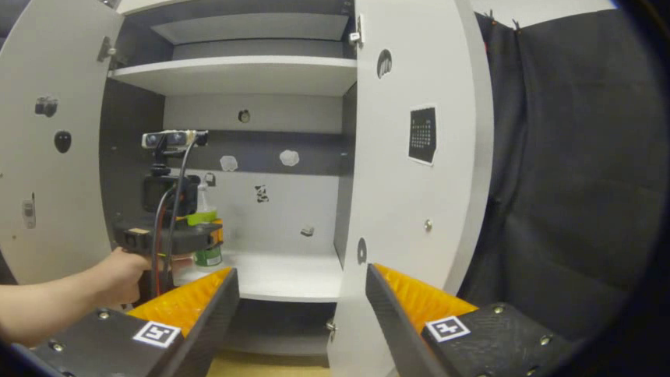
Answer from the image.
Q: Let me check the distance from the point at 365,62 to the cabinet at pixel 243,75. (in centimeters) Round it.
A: 25
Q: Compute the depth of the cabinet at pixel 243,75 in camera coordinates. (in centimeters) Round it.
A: 40
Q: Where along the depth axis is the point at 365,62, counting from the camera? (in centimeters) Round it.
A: 29
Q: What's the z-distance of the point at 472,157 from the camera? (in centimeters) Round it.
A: 12
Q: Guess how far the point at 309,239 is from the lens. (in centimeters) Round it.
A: 68
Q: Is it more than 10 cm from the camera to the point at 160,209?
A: Yes
